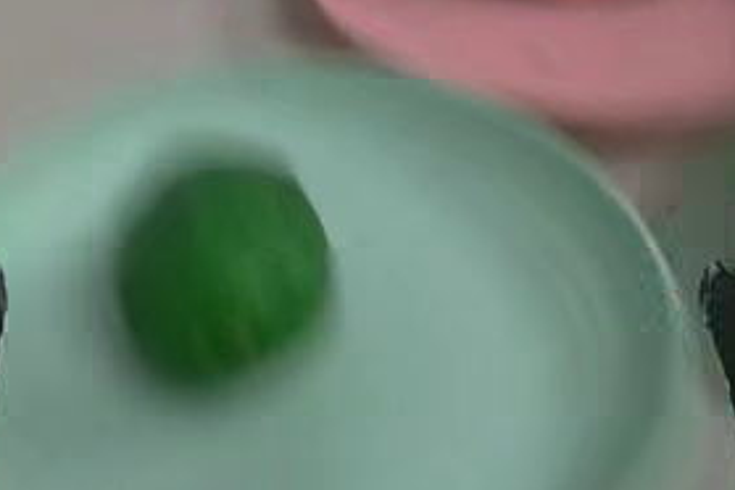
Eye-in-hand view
(1) In standard image coordinates, is the x value of the green fruit @ (222, 264) greater than half the image width?
Solution: No.
(2) If you stood behind the camera looking the way it points, which hand would be on the side of the green fruit @ (222, 264): right or left?
Solution: Left.
